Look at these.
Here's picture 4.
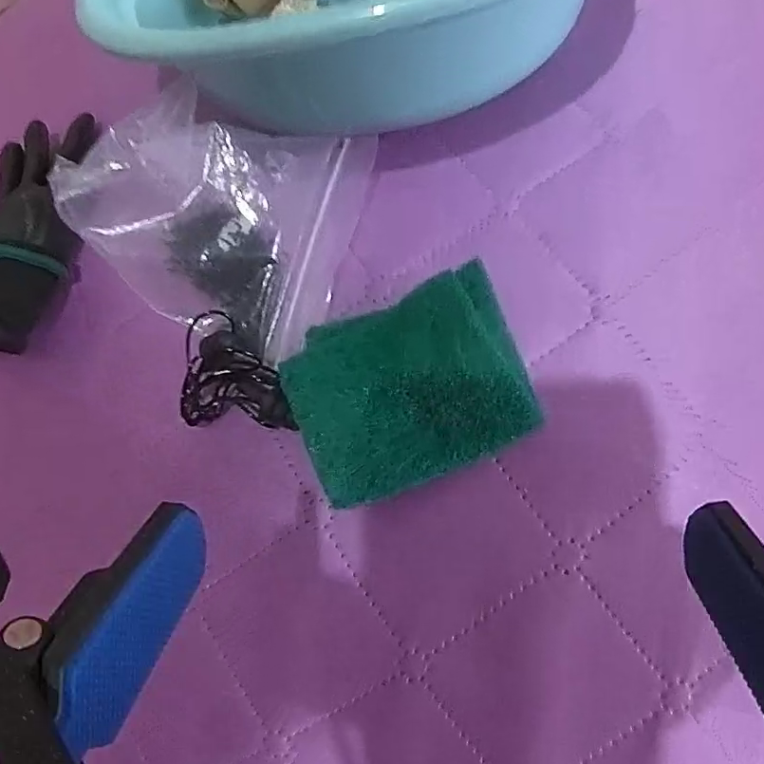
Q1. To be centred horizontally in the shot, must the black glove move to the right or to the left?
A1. right

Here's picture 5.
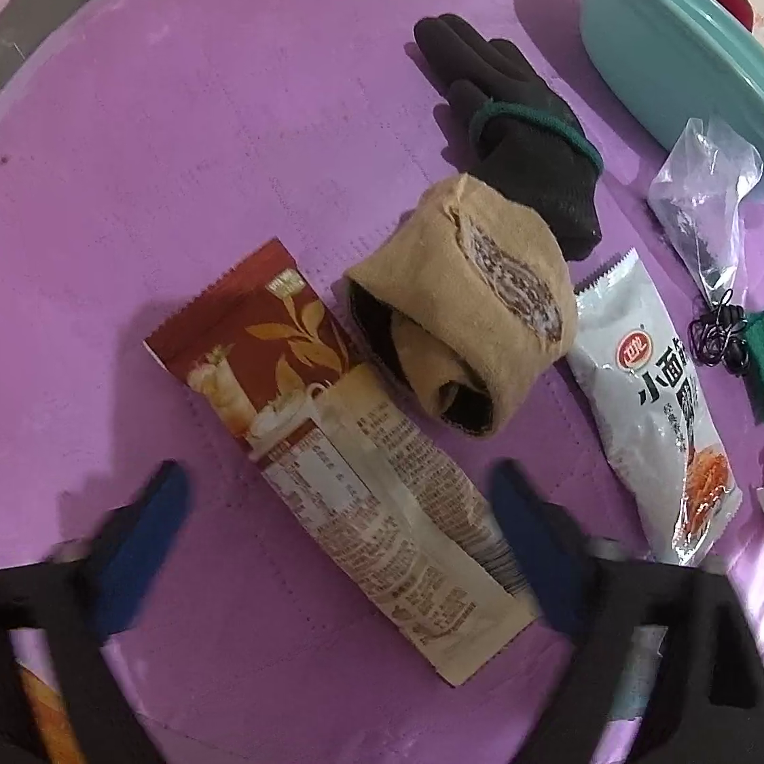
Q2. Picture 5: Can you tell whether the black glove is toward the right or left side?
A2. right

